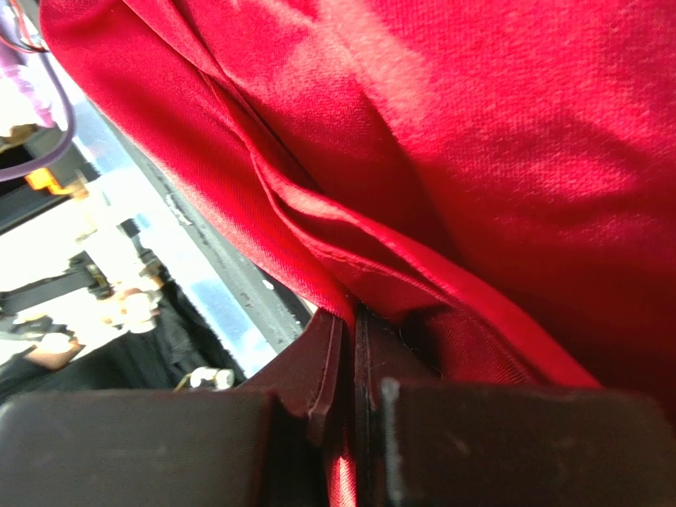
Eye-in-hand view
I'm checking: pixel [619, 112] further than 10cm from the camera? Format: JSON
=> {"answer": false}
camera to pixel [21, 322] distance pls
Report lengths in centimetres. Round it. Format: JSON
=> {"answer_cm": 84}
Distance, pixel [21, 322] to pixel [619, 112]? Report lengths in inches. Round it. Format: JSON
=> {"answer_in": 40}
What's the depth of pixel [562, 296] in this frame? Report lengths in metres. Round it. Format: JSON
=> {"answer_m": 0.09}
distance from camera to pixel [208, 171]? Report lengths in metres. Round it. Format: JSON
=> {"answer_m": 0.14}
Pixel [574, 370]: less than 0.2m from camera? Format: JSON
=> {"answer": true}
